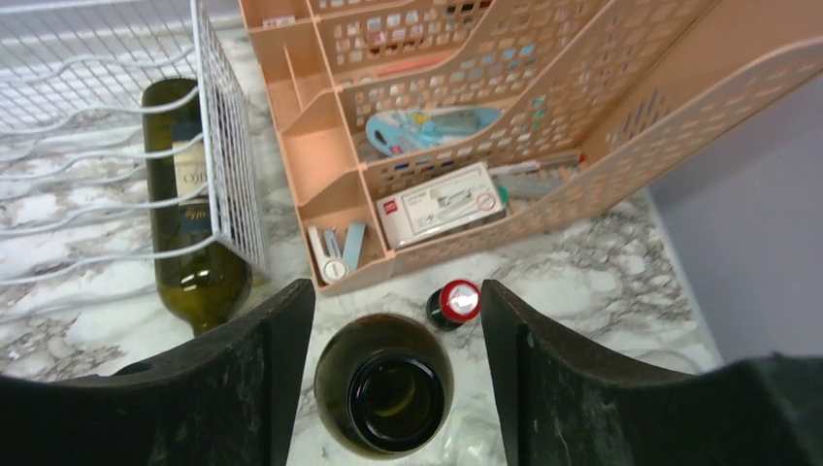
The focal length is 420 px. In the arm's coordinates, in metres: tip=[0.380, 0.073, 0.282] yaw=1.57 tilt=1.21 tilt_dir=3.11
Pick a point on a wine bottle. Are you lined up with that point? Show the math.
Wine bottle: pixel (204, 279)
Spot straight below the gripper: (394, 315)
Error right in the picture ≈ -0.148 m
Error up in the picture ≈ 0.047 m
Picture right, in the arm's axes = (cos(yaw), sin(yaw)) = (cos(1.57), sin(1.57)) = (0.001, 1.000)
Picture up, in the arm's axes = (-sin(yaw), cos(yaw)) = (-1.000, 0.001)
Move = error right × picture right + error up × picture up = -0.148 × (0.001, 1.000) + 0.047 × (-1.000, 0.001) = (-0.047, -0.148) m
Target = tip + move = (0.380, 0.073) + (-0.047, -0.148) = (0.333, -0.075) m
Distance to move = √((-0.047)² + (-0.148)²) = 0.155 m
Lined up (within 0.02 m)? 0.155 ≥ 0.02, so no
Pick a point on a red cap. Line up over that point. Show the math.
Red cap: pixel (461, 291)
Spot straight below the gripper: (394, 315)
Error right in the picture ≈ 0.059 m
Error up in the picture ≈ 0.039 m
Picture right, in the arm's axes = (cos(yaw), sin(yaw)) = (cos(1.57), sin(1.57)) = (0.001, 1.000)
Picture up, in the arm's axes = (-sin(yaw), cos(yaw)) = (-1.000, 0.001)
Move = error right × picture right + error up × picture up = 0.059 × (0.001, 1.000) + 0.039 × (-1.000, 0.001) = (-0.039, 0.059) m
Target = tip + move = (0.380, 0.073) + (-0.039, 0.059) = (0.341, 0.132) m
Distance to move = √((-0.039)² + 0.059²) = 0.071 m
Lined up to begin with (within 0.02 m)? 0.071 ≥ 0.02, so no
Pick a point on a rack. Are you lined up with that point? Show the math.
Rack: pixel (621, 80)
Spot straight below the gripper: (394, 315)
Error right in the picture ≈ 0.192 m
Error up in the picture ≈ 0.207 m
Picture right, in the arm's axes = (cos(yaw), sin(yaw)) = (cos(1.57), sin(1.57)) = (0.001, 1.000)
Picture up, in the arm's axes = (-sin(yaw), cos(yaw)) = (-1.000, 0.001)
Move = error right × picture right + error up × picture up = 0.192 × (0.001, 1.000) + 0.207 × (-1.000, 0.001) = (-0.207, 0.192) m
Target = tip + move = (0.380, 0.073) + (-0.207, 0.192) = (0.173, 0.265) m
Distance to move = √((-0.207)² + 0.192²) = 0.282 m
Lined up (within 0.02 m)? 0.282 ≥ 0.02, so no
